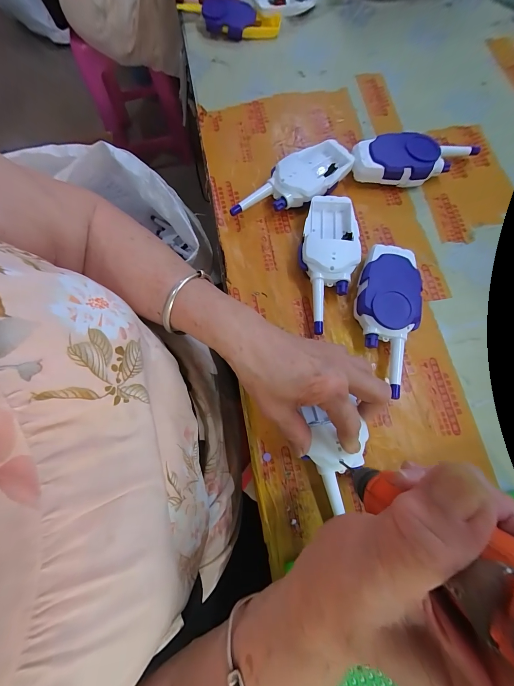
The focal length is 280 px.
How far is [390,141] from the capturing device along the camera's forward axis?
35.0 centimetres

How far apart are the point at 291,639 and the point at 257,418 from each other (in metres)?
0.166

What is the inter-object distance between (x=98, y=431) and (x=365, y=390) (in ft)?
0.613

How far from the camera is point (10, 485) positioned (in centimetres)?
12.3

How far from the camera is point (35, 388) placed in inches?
5.30

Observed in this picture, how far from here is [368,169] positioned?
13.50 inches

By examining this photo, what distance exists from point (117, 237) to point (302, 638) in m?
0.305

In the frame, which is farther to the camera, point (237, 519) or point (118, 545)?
point (237, 519)

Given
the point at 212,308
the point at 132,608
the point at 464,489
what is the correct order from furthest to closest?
the point at 212,308
the point at 132,608
the point at 464,489

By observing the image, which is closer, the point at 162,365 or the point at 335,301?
the point at 162,365

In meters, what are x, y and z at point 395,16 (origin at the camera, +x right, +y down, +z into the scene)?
(0.239, -0.560, 0.476)

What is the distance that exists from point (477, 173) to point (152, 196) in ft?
1.527

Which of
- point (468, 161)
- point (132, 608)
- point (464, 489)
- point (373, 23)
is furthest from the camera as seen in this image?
point (373, 23)

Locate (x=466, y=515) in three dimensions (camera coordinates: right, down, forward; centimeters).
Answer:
(6.4, 5.3, 8.4)

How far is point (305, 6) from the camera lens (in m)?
0.461

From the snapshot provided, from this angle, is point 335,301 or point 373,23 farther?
point 373,23

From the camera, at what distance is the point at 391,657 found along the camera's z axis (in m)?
0.102

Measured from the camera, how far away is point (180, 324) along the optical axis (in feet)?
0.783

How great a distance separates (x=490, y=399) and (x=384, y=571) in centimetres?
28.0

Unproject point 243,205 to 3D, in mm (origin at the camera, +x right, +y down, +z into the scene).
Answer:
(-17, -169, 341)

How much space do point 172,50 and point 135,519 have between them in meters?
1.049

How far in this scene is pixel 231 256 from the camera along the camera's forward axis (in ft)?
1.132

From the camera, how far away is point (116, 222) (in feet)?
0.855
